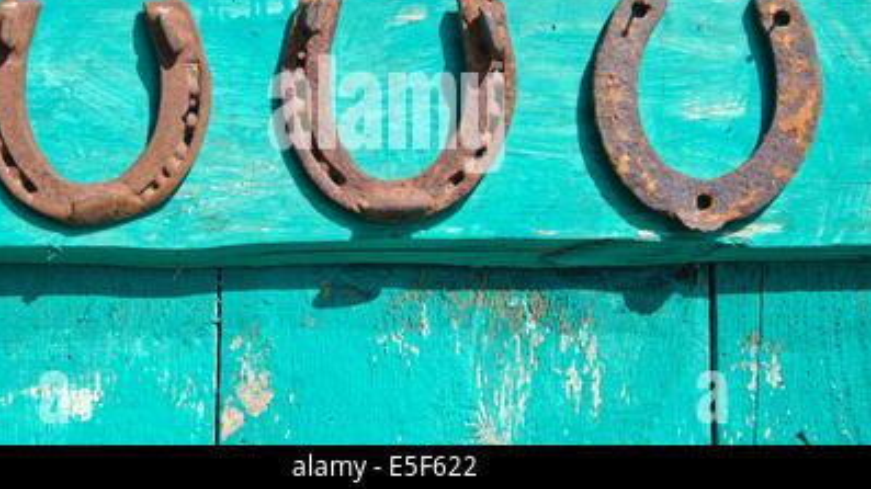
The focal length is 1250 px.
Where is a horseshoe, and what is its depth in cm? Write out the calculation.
Pixel: (771, 145)
Edge pixels: (595, 91), (812, 130)
Size in the image = √((812 - 595)² + (130 - 91)²) = 220 px
Real size ≈ 12.3 cm
Distance from the camera = focal length · real size / size in the image = 1250 · 12.3 / 220 = 69.9 cm
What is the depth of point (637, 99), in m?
0.702
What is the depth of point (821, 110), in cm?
70.0
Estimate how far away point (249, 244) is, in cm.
68.6
